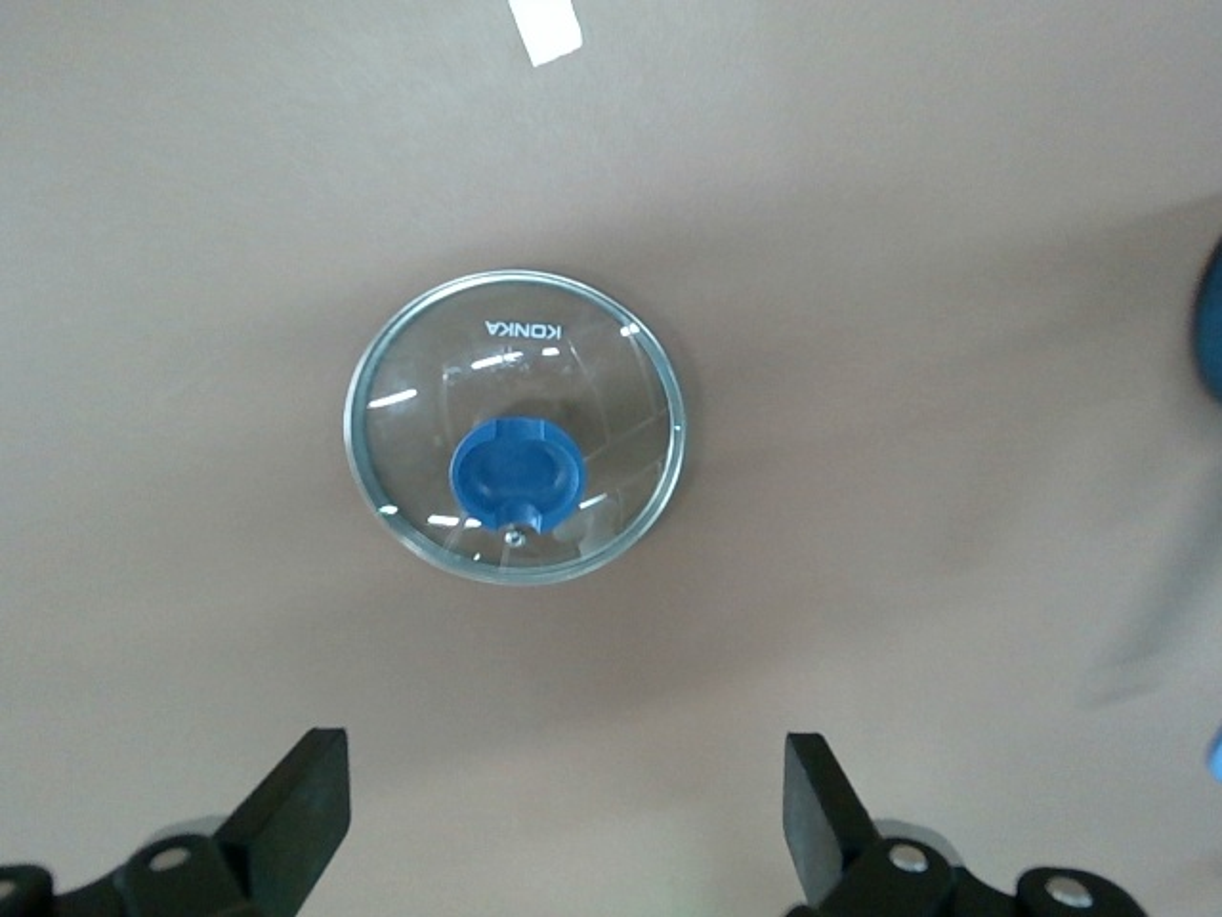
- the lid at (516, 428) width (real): 173 millimeters
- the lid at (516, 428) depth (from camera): 333 millimeters
